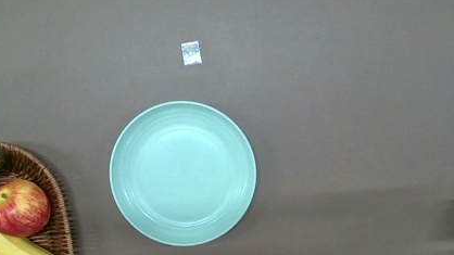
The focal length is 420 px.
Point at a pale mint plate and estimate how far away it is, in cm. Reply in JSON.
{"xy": [181, 158], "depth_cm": 58.8}
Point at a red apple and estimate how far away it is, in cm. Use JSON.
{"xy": [17, 207], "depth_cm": 52.8}
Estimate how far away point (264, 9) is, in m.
0.57
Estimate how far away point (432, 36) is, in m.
0.57
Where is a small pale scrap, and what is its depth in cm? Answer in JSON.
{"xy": [191, 49], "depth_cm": 57.3}
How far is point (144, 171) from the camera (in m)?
0.59
